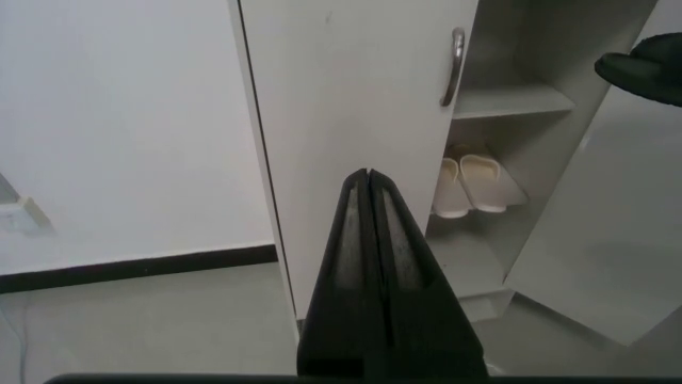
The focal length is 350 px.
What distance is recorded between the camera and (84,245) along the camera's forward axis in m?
0.873

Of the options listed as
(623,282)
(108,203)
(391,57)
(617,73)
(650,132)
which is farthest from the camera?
(108,203)

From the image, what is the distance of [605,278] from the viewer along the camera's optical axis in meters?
0.644

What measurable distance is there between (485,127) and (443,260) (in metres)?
0.335

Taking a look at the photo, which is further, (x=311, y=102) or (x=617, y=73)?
(x=311, y=102)

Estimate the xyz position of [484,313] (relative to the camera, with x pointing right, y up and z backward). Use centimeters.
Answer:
(37.5, -30.1, -90.5)

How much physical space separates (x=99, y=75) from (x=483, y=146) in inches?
32.11

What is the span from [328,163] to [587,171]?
423 millimetres

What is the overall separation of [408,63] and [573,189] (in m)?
0.395

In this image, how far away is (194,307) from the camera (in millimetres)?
913

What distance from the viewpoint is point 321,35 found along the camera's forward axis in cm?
35.3

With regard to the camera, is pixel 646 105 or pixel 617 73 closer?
pixel 617 73

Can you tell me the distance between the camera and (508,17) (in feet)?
2.192

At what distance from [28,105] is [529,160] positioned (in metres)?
0.953

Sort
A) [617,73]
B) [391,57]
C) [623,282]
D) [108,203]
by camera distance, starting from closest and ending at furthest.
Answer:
[617,73], [391,57], [623,282], [108,203]

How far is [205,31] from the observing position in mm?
600

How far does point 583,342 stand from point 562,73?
0.691 m

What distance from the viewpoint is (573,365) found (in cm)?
84.1

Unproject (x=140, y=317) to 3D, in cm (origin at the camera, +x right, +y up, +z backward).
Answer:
(-51.4, -30.9, -89.5)

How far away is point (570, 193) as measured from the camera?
592mm

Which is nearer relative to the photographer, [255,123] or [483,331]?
[255,123]

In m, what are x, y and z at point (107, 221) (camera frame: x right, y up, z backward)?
(-0.558, -0.058, -0.834)

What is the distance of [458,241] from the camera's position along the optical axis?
2.943 ft
